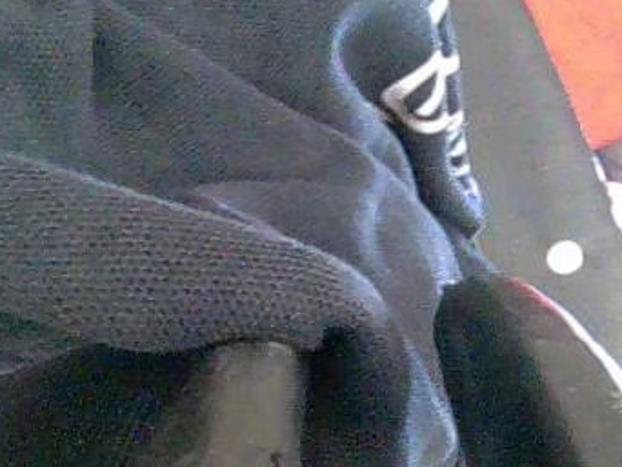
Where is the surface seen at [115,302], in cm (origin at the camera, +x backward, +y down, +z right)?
(-7.3, 0.7, -2.0)

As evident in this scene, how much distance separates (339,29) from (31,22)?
0.06 m

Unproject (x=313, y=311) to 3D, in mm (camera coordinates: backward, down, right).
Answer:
(-78, 8, 0)

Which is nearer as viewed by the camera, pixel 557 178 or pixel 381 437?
pixel 381 437

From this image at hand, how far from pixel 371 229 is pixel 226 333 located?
5.4 centimetres

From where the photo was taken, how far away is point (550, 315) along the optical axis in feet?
0.28

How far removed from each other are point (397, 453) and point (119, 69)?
2.84 inches

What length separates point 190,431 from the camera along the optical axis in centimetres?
6.3

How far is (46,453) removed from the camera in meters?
0.09

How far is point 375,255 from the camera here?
4.79 inches

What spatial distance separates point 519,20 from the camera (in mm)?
514

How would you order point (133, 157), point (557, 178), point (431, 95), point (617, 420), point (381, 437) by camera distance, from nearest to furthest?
1. point (617, 420)
2. point (381, 437)
3. point (133, 157)
4. point (431, 95)
5. point (557, 178)

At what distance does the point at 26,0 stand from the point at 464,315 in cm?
7.5

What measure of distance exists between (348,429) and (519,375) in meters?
0.02

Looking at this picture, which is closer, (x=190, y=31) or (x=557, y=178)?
(x=190, y=31)

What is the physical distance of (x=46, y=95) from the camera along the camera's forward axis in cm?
10.1

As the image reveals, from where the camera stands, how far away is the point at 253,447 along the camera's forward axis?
0.207 feet

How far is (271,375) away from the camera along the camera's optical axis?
0.07m

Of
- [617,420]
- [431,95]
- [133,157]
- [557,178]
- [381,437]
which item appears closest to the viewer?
[617,420]

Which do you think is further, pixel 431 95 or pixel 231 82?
pixel 431 95

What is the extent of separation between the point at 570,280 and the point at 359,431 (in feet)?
1.46

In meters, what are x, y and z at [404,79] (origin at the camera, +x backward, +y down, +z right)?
(-0.172, -0.035, 0.021)

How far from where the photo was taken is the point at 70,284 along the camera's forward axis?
0.07 m
